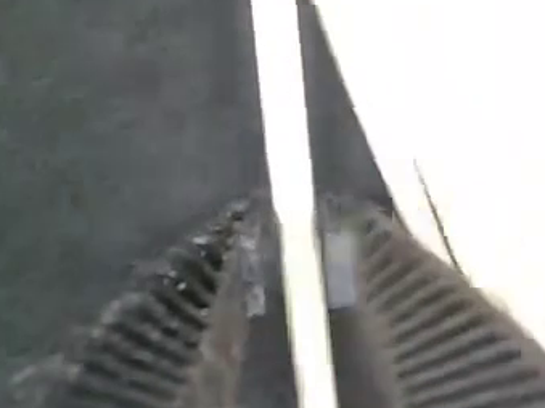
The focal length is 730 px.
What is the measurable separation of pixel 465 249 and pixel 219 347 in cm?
5.5

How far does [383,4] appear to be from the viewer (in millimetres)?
121

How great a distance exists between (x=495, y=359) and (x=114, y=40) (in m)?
0.078

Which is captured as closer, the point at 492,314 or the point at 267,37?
the point at 492,314

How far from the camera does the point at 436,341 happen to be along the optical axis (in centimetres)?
9.7

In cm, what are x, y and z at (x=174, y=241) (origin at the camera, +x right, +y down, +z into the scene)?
(-1.9, 0.7, 14.3)

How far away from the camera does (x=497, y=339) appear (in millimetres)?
95

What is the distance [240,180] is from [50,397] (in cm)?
5.7

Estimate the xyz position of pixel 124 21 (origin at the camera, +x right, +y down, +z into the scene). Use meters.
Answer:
(-0.025, -0.030, 0.121)

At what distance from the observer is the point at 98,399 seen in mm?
90

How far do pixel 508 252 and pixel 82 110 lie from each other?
0.271 ft

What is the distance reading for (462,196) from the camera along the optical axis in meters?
0.133

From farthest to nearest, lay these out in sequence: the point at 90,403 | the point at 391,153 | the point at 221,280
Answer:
the point at 391,153
the point at 221,280
the point at 90,403

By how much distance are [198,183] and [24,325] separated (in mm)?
46

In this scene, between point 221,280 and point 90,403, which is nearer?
point 90,403

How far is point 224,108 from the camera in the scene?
0.130 metres

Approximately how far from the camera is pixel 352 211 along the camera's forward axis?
12.1 cm

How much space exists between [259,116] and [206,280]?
0.111 ft

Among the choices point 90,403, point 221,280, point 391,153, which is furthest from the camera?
point 391,153

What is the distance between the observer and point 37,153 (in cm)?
13.3

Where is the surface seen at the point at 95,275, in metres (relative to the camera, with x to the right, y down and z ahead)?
(-0.034, 0.013, 0.146)

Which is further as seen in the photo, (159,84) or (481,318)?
(159,84)

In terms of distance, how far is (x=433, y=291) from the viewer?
0.347 ft
